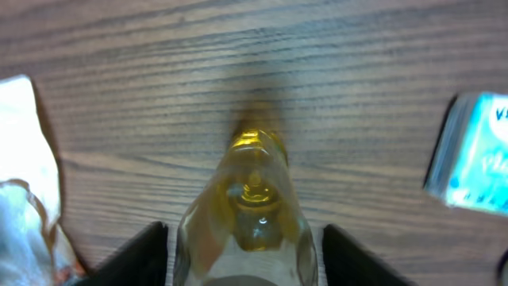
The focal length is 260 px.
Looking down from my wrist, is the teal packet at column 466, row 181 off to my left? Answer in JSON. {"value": false}
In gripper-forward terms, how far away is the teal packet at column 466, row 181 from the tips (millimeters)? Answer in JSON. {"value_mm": 69}
